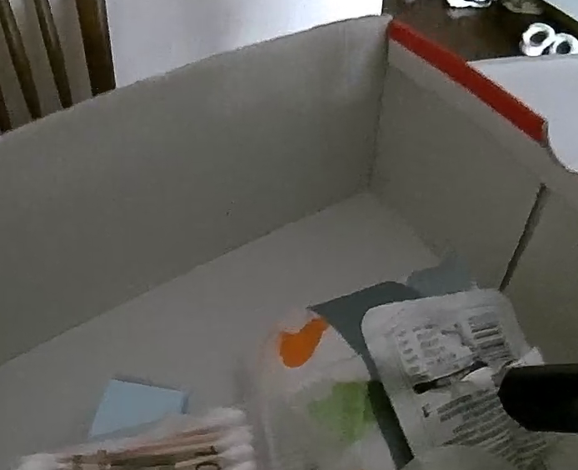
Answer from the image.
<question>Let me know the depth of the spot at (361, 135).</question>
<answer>Around 32.4 centimeters.</answer>
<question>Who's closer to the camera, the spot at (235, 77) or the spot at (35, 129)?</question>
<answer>The spot at (35, 129).</answer>
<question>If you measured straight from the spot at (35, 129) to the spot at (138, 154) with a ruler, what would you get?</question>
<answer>Around 4.6 centimeters.</answer>
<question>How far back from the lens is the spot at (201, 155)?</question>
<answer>Around 26.5 centimeters.</answer>
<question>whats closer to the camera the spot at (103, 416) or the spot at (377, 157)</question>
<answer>The spot at (103, 416).</answer>
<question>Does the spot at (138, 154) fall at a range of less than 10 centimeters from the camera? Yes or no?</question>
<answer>No.</answer>
